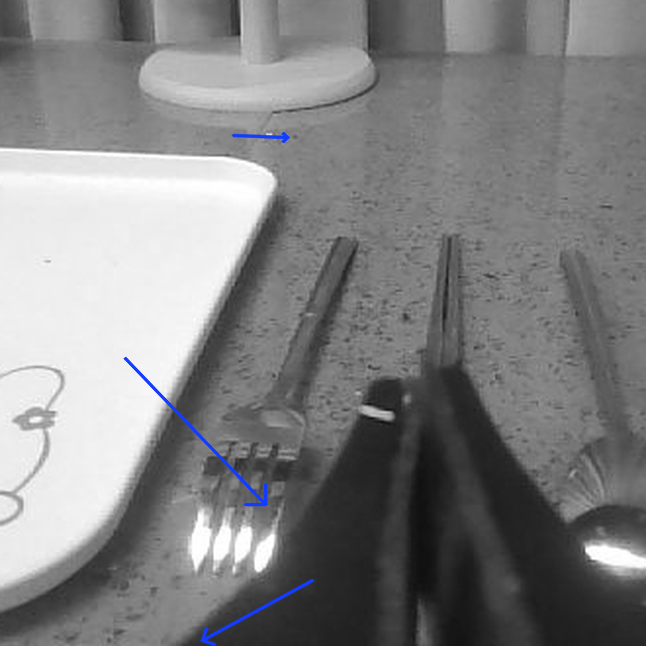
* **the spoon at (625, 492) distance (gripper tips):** 15.7 centimetres.
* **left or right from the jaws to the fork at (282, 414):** Left.
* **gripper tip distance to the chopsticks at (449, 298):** 23.8 centimetres.
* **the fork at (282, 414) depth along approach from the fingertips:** 14.3 centimetres.
